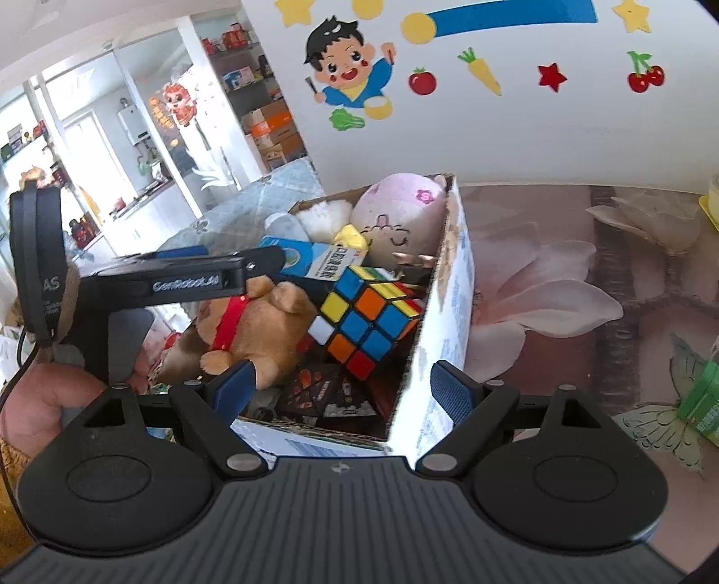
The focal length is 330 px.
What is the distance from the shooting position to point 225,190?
2770 millimetres

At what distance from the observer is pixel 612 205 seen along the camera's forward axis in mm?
396

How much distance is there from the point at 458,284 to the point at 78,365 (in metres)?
0.304

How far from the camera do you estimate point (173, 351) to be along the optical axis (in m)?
0.268

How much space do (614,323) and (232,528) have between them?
373 mm

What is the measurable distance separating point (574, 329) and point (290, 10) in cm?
77.8

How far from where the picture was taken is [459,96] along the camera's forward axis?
0.526 metres

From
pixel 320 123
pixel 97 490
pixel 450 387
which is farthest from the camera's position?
pixel 320 123

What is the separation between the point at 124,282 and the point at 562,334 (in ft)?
1.213

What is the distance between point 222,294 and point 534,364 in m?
0.280

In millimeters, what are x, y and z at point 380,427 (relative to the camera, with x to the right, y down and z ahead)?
(23, 88, 191)

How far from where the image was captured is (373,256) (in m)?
0.324

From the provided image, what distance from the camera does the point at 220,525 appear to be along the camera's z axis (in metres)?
0.038

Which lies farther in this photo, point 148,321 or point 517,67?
point 517,67

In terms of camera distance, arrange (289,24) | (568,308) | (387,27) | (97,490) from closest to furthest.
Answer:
(97,490), (568,308), (387,27), (289,24)

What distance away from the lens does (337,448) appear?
157 millimetres

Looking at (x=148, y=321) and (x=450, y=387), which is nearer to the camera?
(x=450, y=387)

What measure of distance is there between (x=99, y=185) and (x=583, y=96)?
13.991 feet

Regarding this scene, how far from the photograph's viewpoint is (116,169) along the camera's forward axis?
10.373ft

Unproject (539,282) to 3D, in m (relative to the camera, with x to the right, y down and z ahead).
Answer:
(0.235, -0.002, 0.352)

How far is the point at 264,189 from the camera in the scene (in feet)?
2.180

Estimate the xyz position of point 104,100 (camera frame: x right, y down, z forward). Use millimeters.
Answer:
(-2890, -2215, 2799)

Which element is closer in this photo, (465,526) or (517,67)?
(465,526)
